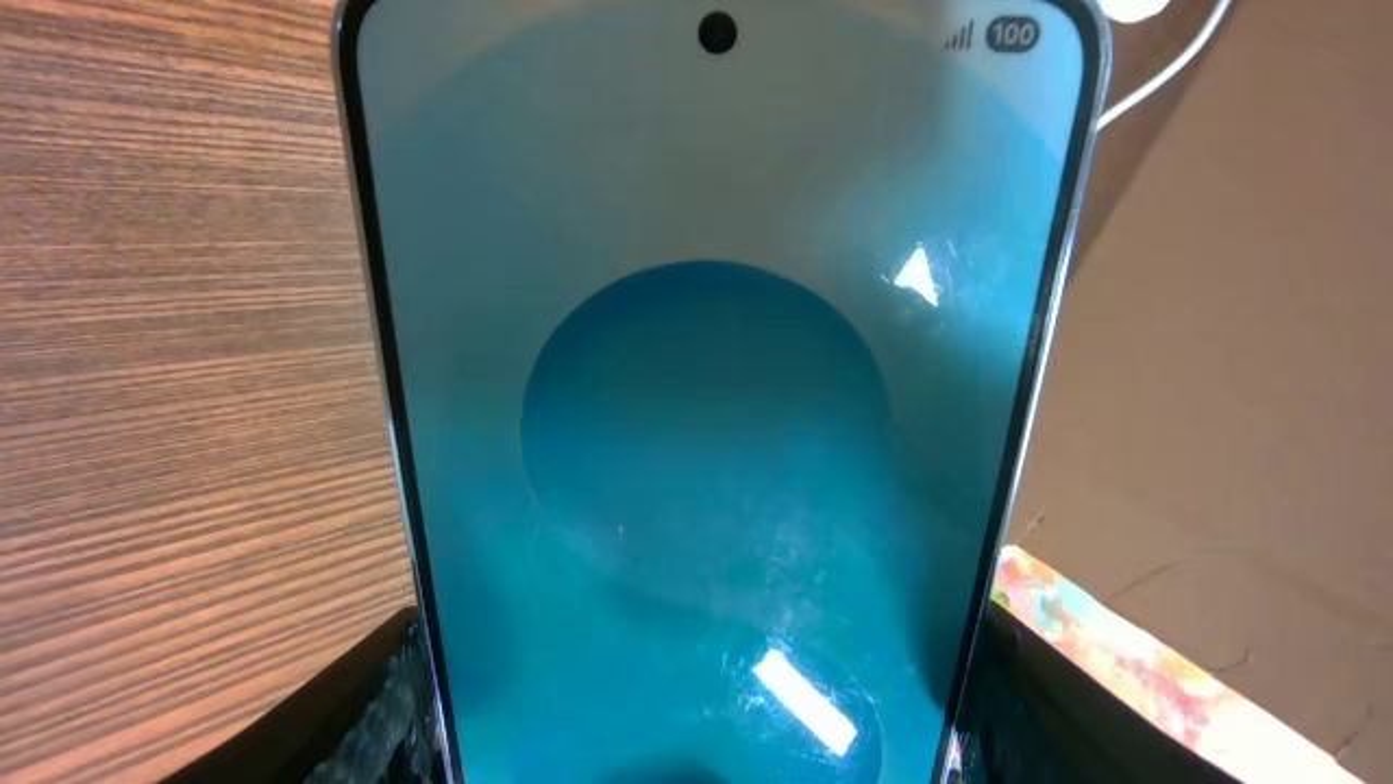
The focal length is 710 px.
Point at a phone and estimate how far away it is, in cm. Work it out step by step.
Location: (719, 205)
Endpoints: (386, 392), (1034, 392)
Size in pixels = 1034 − 386 = 648 px
True size ≈ 7.3 cm
Distance = focal length × true size ÷ size in pixels = 710 × 7.3 ÷ 648 = 8.0 cm
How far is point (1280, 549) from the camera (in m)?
0.671
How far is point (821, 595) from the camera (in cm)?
8.9
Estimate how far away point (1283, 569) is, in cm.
67.2
